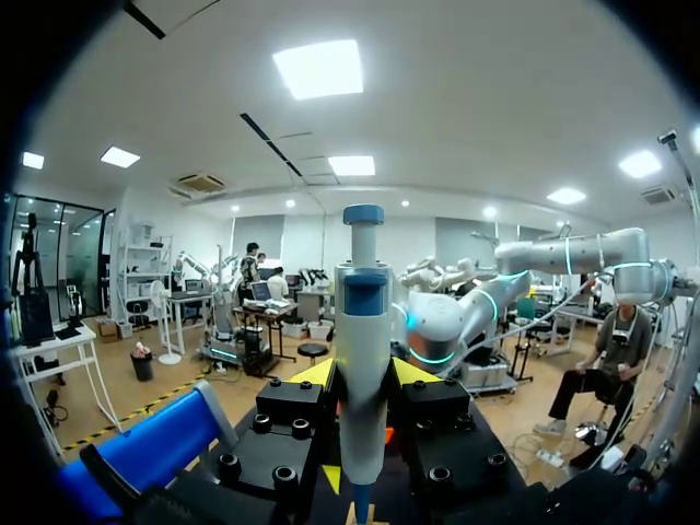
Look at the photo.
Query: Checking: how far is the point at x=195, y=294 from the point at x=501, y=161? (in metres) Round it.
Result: About 4.5m
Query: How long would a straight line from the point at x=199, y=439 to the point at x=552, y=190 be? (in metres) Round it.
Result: About 4.5m
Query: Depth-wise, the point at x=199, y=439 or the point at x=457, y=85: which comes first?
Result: The point at x=199, y=439
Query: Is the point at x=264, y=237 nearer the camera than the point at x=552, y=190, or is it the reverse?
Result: The point at x=552, y=190
